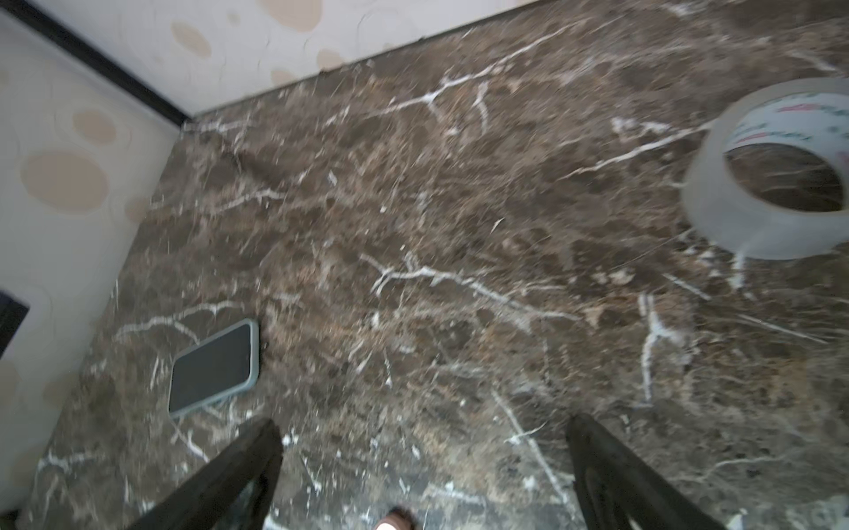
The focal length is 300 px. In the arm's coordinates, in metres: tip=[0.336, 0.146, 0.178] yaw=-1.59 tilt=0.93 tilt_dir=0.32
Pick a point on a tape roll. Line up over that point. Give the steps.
Tape roll: at (767, 238)
Where the gripper would land: (505, 407)
Gap right in the picture ≈ 0.174 m
Gap up in the picture ≈ 0.093 m
Picture right, in the arm's axes = (cos(yaw), sin(yaw)) = (cos(-1.59), sin(-1.59)) = (-0.019, -1.000)
Picture up, in the arm's axes = (-sin(yaw), cos(yaw)) = (1.000, -0.019)
Move = gap right × picture right + gap up × picture up = 0.174 × (-0.019, -1.000) + 0.093 × (1.000, -0.019) = (0.090, -0.176) m
Goal = tip + move = (0.336, 0.146) + (0.090, -0.176) = (0.426, -0.030) m
Distance to move = √(0.090² + (-0.176)²) = 0.198 m
Lined up before the move (within 0.02 m)? 0.198 ≥ 0.02, so no
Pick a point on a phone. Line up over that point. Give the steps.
Phone: at (216, 369)
Where the gripper would land: (505, 407)
Gap right in the picture ≈ -0.340 m
Gap up in the picture ≈ 0.036 m
Picture right, in the arm's axes = (cos(yaw), sin(yaw)) = (cos(-1.59), sin(-1.59)) = (-0.019, -1.000)
Picture up, in the arm's axes = (-sin(yaw), cos(yaw)) = (1.000, -0.019)
Move = gap right × picture right + gap up × picture up = -0.340 × (-0.019, -1.000) + 0.036 × (1.000, -0.019) = (0.042, 0.339) m
Goal = tip + move = (0.336, 0.146) + (0.042, 0.339) = (0.378, 0.485) m
Distance to move = √(0.042² + 0.339²) = 0.342 m
Lined up before the move (within 0.02 m)? 0.342 ≥ 0.02, so no
